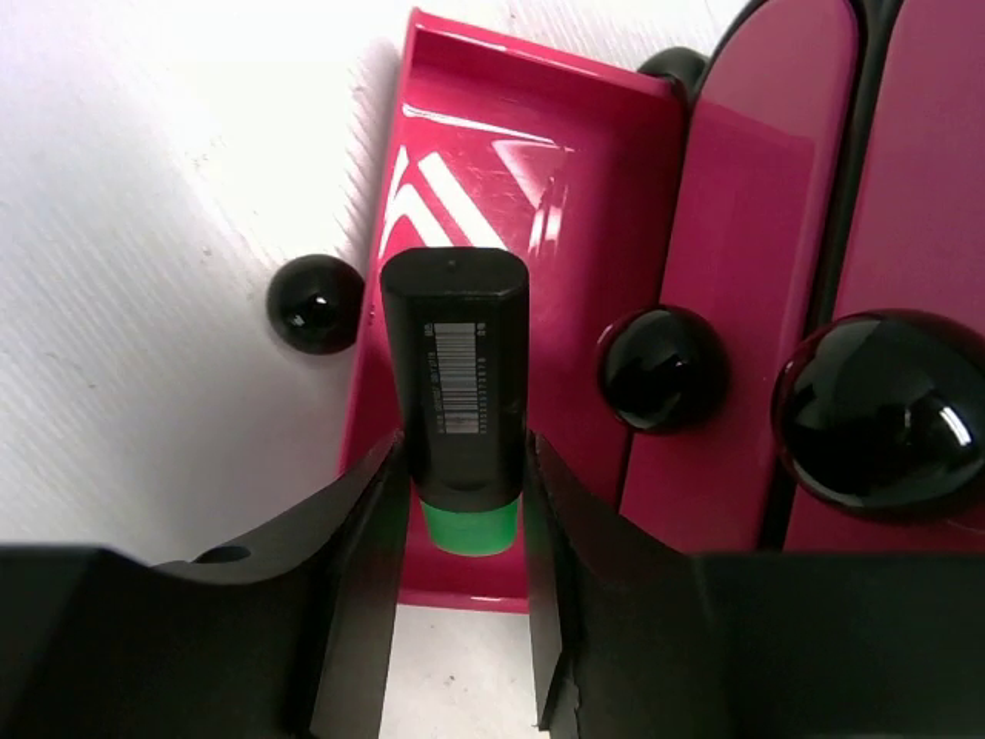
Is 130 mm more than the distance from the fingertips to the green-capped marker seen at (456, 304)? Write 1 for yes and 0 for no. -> 1
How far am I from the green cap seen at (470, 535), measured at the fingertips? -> I estimate 22 mm.
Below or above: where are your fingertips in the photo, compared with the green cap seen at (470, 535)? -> In the photo, the fingertips are above the green cap seen at (470, 535).
